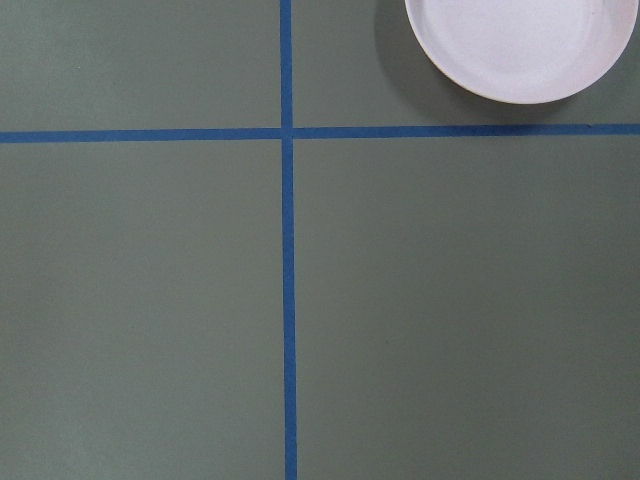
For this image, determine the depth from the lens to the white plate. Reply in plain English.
The white plate is at a depth of 41.0 centimetres.

